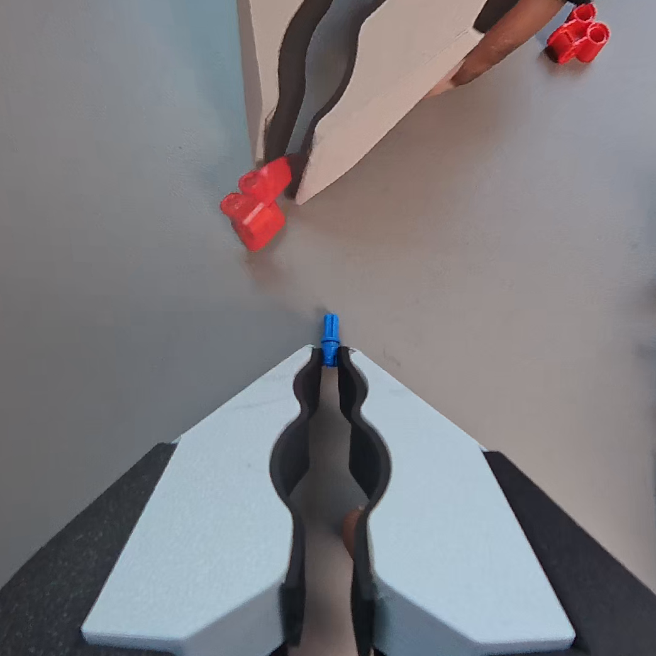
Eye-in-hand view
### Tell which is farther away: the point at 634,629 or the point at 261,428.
the point at 261,428

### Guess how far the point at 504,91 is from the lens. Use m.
0.18m

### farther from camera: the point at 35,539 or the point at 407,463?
the point at 35,539

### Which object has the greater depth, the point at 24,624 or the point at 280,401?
the point at 280,401

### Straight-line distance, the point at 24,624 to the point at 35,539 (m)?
0.10m

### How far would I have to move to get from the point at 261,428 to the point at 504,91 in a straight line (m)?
0.14m

